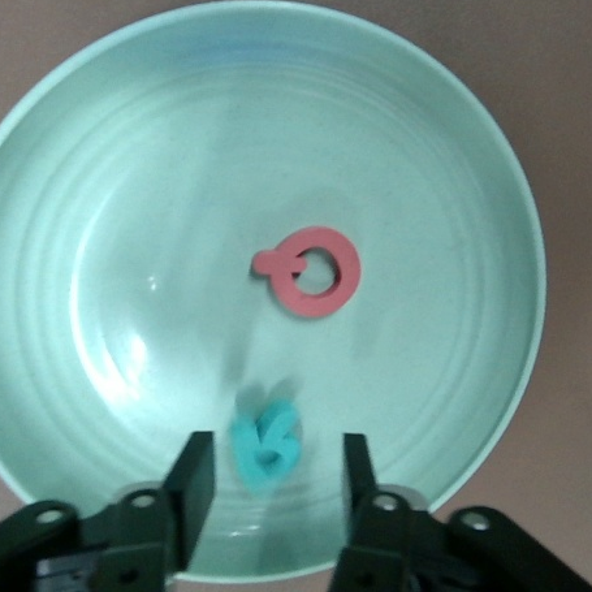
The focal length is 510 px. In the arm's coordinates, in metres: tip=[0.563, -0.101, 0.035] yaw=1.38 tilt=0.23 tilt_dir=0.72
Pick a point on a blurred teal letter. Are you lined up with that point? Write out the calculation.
Blurred teal letter: pixel (263, 443)
Where the gripper would land: (268, 429)
Offset right in the image ~ -0.002 m
Offset up in the image ~ -0.004 m
Image right, in the arm's axes = (cos(yaw), sin(yaw)) = (cos(1.38), sin(1.38)) = (0.190, 0.982)
Image up, in the arm's axes = (-sin(yaw), cos(yaw)) = (-0.982, 0.190)
Move = offset right * image right + offset up * image up = -0.002 * (0.190, 0.982) + (-0.004) * (-0.982, 0.190) = (0.004, -0.003) m
New position = tip + move = (0.563, -0.101) + (0.004, -0.003) = (0.567, -0.104) m
Length of the move = sqrt(0.004**2 + (-0.003)**2) = 0.005 m
Lined up (within 0.02 m)? 0.005 < 0.02, so yes
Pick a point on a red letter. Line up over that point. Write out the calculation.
Red letter: pixel (314, 269)
Where the gripper would land: (268, 429)
Offset right in the image ~ 0.020 m
Offset up in the image ~ 0.061 m
Image right, in the arm's axes = (cos(yaw), sin(yaw)) = (cos(1.38), sin(1.38)) = (0.190, 0.982)
Image up, in the arm's axes = (-sin(yaw), cos(yaw)) = (-0.982, 0.190)
Move = offset right * image right + offset up * image up = 0.020 * (0.190, 0.982) + 0.061 * (-0.982, 0.190) = (-0.056, 0.031) m
New position = tip + move = (0.563, -0.101) + (-0.056, 0.031) = (0.507, -0.070) m
Length of the move = sqrt((-0.056)**2 + 0.031**2) = 0.064 m
Lined up before the move (within 0.02 m)? 0.064 >= 0.02, so no
